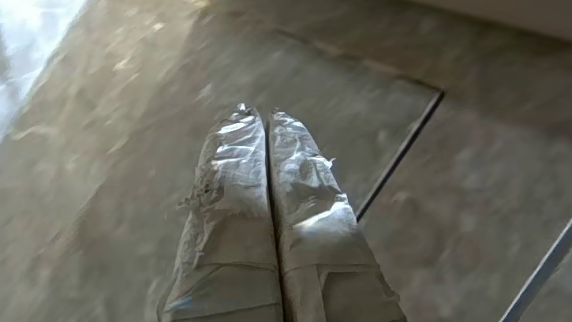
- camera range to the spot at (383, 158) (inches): 11.0
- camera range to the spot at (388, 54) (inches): 12.0
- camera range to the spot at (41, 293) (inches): 16.2
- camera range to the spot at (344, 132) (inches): 11.8
